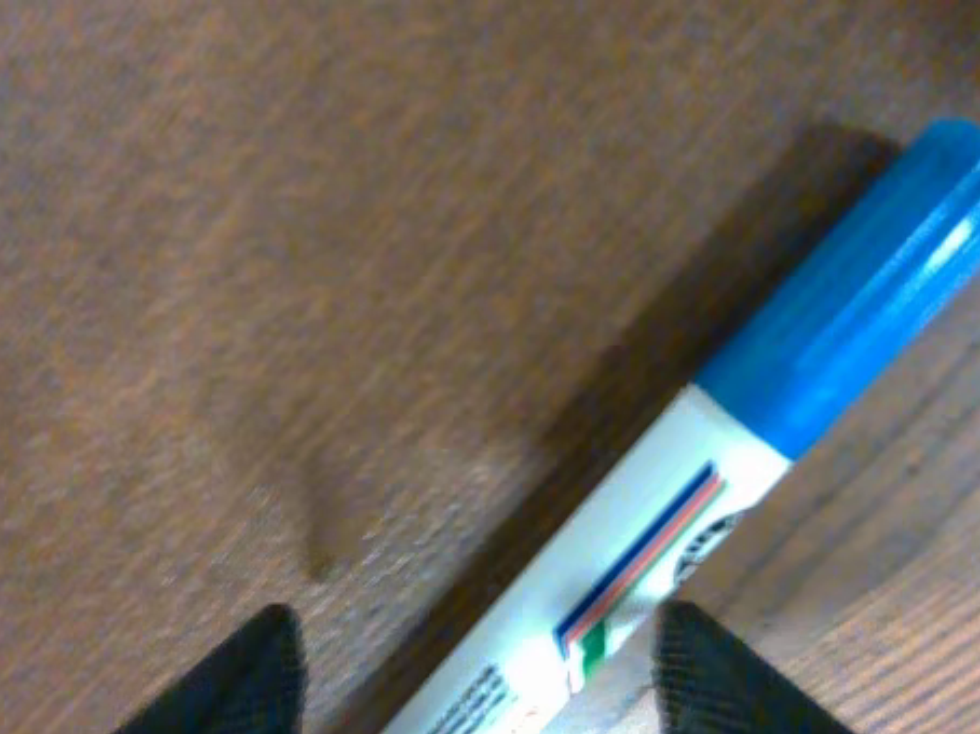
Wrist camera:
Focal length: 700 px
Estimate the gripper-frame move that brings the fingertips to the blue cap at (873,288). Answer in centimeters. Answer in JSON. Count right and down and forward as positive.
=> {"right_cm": 4.2, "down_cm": -4.9, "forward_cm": 0.1}
